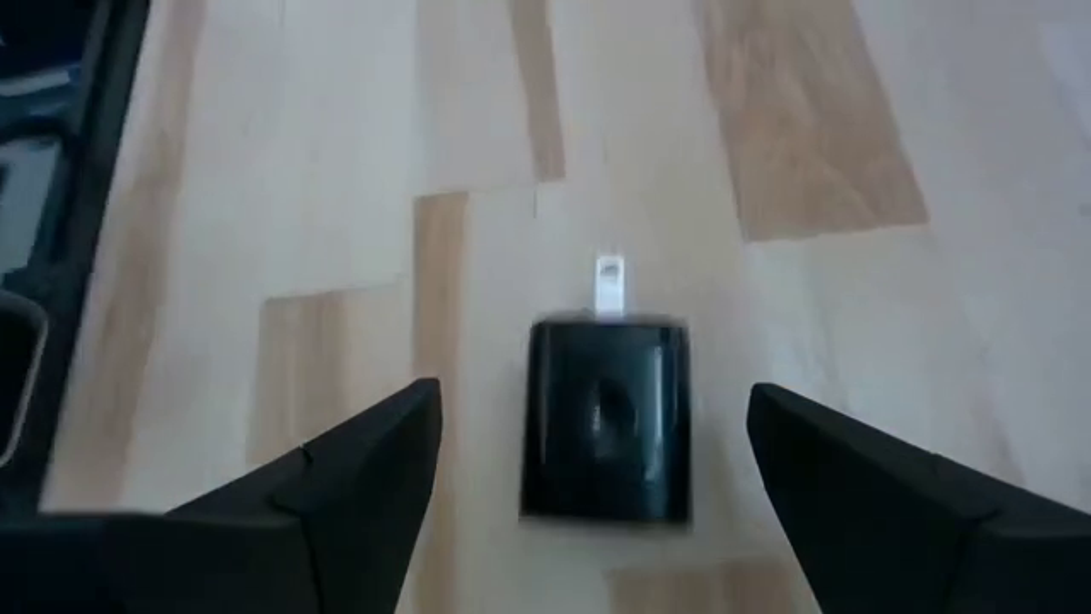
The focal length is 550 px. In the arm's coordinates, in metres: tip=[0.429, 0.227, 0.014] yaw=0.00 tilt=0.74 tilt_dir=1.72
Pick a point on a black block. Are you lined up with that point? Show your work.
Black block: pixel (607, 418)
Where the gripper would land if lowered straight down: (599, 403)
Error right in the picture: about 0.002 m
Error up in the picture: about -0.004 m
Picture right, in the arm's axes = (cos(yaw), sin(yaw)) = (cos(0.00), sin(0.00)) = (1.000, 0.000)
Picture up, in the arm's axes = (-sin(yaw), cos(yaw)) = (0.000, 1.000)
Move = error right * picture right + error up * picture up = 0.002 * (1.000, 0.000) + (-0.004) * (0.000, 1.000) = (0.002, -0.004) m
Goal = tip + move = (0.429, 0.227) + (0.002, -0.004) = (0.431, 0.223) m
Distance to move = sqrt(0.002^2 + (-0.004)^2) = 0.004 m
Lined up (within 0.02 m)? 0.004 < 0.02, so yes
